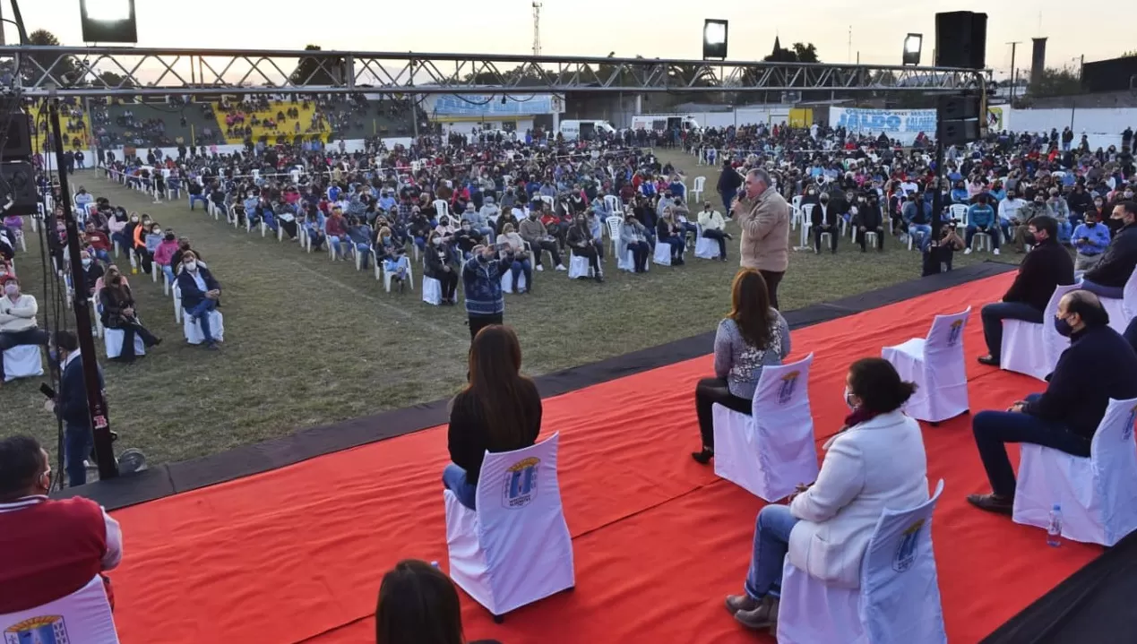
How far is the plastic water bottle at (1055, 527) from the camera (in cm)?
405.1
